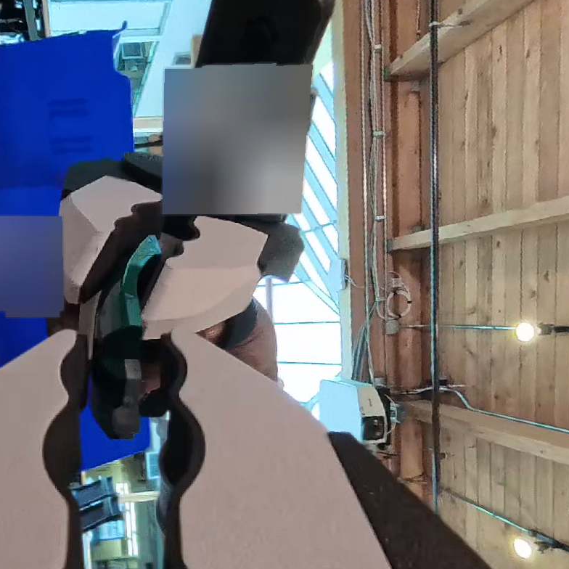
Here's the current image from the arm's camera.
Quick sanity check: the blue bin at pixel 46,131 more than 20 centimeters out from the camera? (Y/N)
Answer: Y
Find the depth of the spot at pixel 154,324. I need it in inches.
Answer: It's roughly 5.7 inches from the lens.
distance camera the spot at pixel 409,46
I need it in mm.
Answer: About 4979 millimeters from the camera.
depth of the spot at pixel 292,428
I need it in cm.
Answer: Around 9.7 centimeters.
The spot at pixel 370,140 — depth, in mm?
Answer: Maybe 4849 millimeters.
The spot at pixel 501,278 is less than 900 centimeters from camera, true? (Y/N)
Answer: Y
